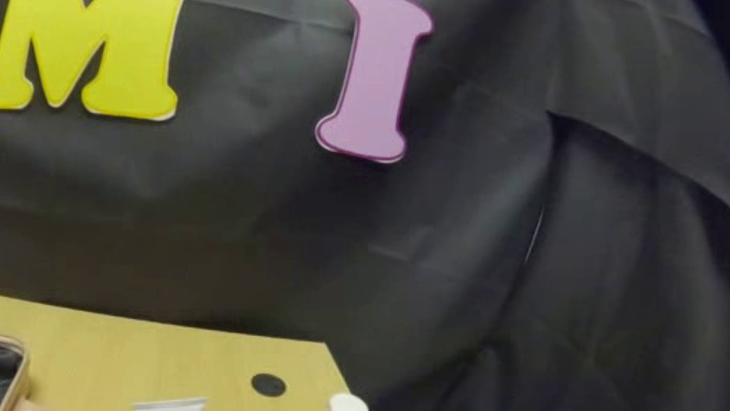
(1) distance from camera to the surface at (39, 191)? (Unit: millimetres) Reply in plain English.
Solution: The surface at (39, 191) appears at a camera distance of 584 mm.
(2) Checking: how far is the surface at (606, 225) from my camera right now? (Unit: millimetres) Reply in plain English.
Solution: The surface at (606, 225) appears at a camera distance of 855 mm.
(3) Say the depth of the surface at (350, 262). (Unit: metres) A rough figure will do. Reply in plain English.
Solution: The distance between the lens and the surface at (350, 262) is 0.80 m.
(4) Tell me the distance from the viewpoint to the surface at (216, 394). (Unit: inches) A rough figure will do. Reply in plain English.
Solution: The distance from the camera to the surface at (216, 394) is 21 in.
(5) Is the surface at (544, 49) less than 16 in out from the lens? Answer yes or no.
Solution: no
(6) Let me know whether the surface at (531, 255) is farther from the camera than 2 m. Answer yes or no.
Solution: no
